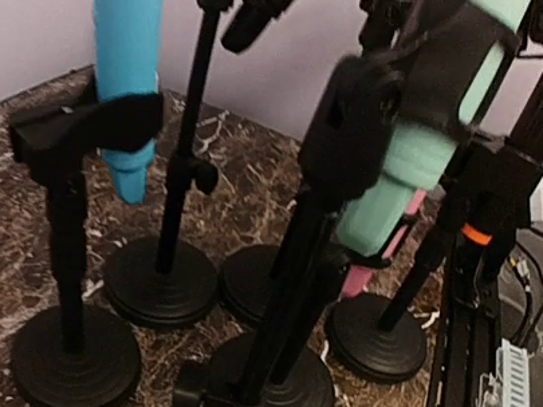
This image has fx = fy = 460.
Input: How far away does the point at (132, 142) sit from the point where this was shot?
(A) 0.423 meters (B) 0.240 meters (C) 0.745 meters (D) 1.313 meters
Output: B
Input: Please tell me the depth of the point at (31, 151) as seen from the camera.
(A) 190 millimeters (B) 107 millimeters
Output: A
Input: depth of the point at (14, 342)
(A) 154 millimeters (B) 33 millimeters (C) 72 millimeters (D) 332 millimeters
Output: D
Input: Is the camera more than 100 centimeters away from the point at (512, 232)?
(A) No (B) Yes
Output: A
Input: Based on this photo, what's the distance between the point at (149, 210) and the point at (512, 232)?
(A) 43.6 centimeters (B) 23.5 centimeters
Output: A
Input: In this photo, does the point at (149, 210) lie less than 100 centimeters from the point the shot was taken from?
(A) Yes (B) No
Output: A
